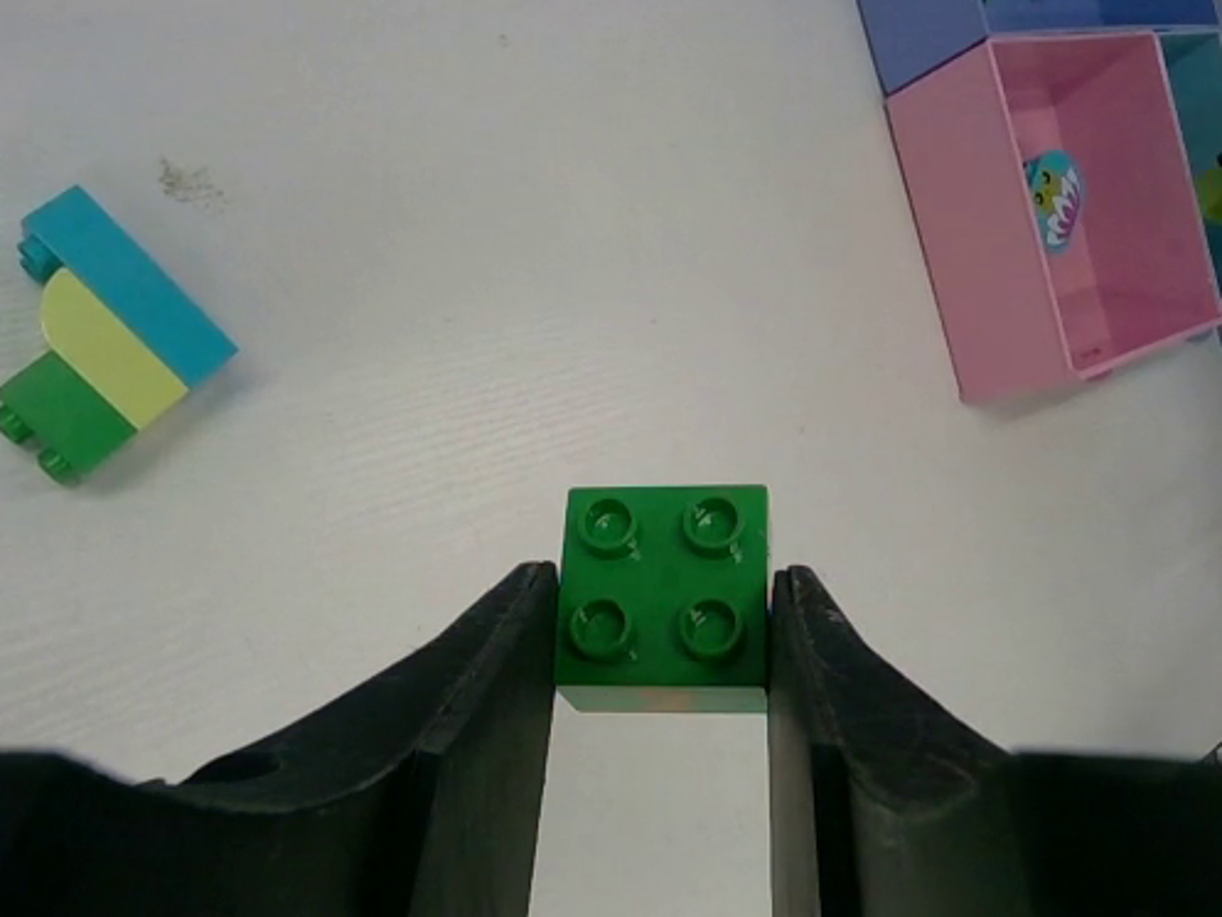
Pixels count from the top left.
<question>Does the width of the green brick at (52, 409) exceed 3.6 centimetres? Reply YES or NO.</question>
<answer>NO</answer>
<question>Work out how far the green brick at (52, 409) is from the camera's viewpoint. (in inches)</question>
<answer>Somewhere near 10.5 inches.</answer>
